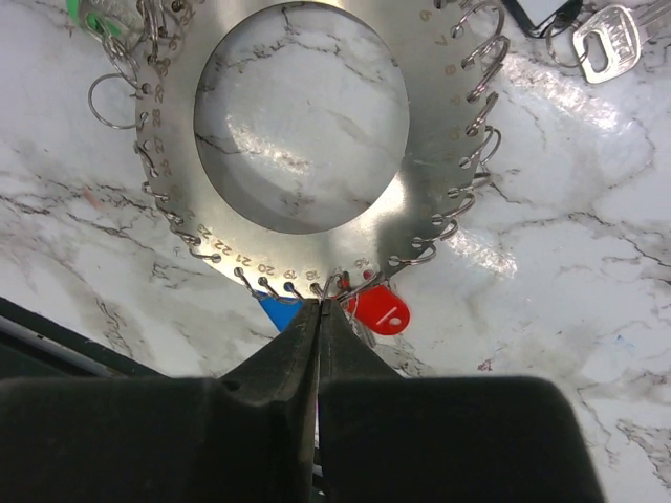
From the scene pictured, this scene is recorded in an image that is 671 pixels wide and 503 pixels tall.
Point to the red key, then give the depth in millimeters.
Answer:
(377, 311), 199 millimeters

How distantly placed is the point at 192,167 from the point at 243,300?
74 millimetres

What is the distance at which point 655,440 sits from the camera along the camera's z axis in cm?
22.2

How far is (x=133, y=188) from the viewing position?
0.200 m

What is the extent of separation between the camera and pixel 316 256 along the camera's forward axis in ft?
0.604

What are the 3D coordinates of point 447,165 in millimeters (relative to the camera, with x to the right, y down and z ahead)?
(43, -35, 164)

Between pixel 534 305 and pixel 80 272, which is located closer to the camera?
pixel 534 305

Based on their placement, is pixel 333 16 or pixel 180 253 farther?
pixel 180 253

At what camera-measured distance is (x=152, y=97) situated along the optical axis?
0.174 m

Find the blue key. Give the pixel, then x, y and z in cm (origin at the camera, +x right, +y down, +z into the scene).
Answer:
(278, 310), at (-3.0, 2.8, 20.4)

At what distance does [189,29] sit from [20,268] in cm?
17.0

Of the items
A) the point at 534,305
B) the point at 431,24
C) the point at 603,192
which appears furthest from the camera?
the point at 534,305

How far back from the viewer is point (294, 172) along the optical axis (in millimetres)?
186

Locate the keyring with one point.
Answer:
[419, 136]

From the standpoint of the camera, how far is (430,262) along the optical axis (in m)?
0.196

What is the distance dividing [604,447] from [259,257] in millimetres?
218

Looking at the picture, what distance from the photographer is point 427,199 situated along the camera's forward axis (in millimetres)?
170

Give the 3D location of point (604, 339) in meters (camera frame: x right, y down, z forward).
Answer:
(0.131, 0.042, 0.200)

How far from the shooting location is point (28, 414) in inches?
1.29

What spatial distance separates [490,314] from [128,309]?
19.7 centimetres
